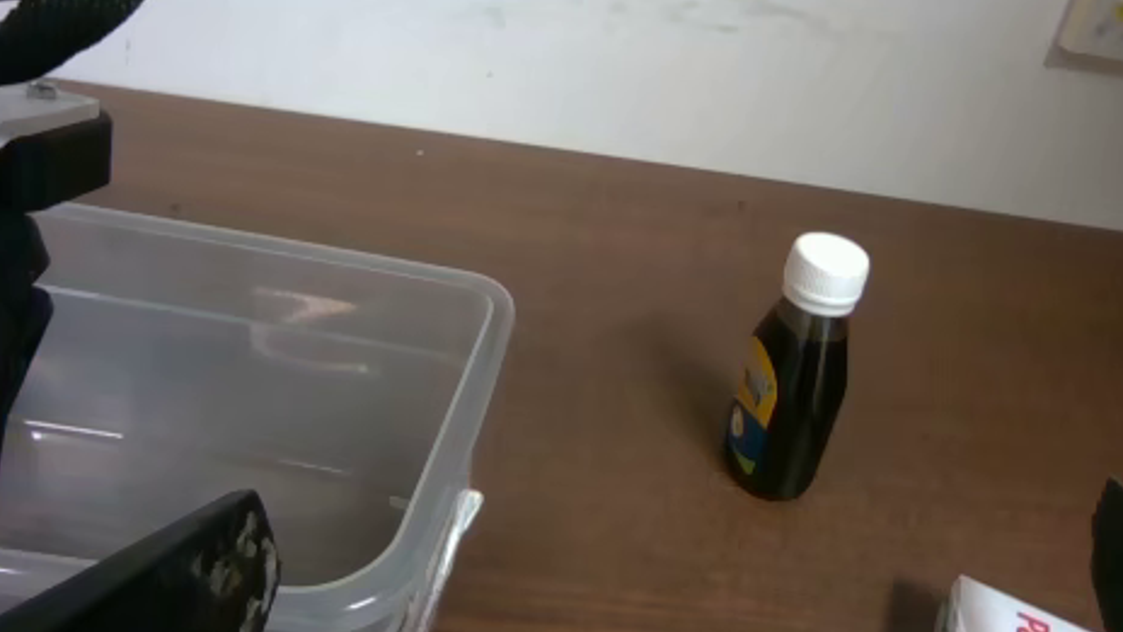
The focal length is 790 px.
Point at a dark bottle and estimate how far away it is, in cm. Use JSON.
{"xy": [797, 359], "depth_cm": 30.6}
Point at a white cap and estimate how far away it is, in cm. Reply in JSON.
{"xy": [831, 262], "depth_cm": 29.4}
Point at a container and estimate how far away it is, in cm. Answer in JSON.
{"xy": [269, 366], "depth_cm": 30.0}
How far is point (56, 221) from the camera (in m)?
0.27
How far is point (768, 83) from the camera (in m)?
0.62
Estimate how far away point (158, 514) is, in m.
0.27
